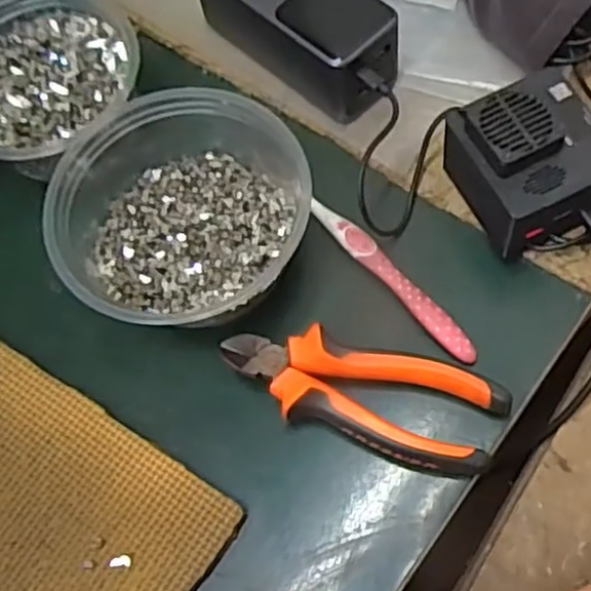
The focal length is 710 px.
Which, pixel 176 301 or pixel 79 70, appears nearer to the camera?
pixel 176 301

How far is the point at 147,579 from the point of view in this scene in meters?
0.353

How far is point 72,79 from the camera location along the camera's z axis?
0.446 m

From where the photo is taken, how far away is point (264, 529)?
366 millimetres

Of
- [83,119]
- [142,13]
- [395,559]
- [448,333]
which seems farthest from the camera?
[142,13]

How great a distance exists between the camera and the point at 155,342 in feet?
1.358

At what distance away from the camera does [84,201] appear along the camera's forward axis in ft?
1.366

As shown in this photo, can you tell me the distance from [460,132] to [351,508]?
0.210 m

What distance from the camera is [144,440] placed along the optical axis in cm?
39.2

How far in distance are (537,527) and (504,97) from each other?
0.756ft

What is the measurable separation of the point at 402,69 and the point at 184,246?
181 mm

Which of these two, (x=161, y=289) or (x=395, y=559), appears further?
(x=161, y=289)

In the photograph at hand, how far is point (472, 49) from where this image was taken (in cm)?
46.8

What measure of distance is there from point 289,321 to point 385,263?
2.53 inches

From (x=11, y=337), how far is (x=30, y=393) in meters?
0.048

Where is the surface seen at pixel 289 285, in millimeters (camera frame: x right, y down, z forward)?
(-2, -4, 421)

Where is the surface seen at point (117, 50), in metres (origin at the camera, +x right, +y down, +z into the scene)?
(-0.098, -0.135, 0.441)

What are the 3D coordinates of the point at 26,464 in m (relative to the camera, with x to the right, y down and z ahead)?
(-0.143, 0.092, 0.390)

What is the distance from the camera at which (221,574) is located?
0.360 m

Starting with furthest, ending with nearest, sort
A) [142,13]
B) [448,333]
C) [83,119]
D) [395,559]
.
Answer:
[142,13], [83,119], [448,333], [395,559]

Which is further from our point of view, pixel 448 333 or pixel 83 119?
pixel 83 119

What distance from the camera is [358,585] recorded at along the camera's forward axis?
34.6 centimetres

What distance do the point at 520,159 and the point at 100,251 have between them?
0.232 meters
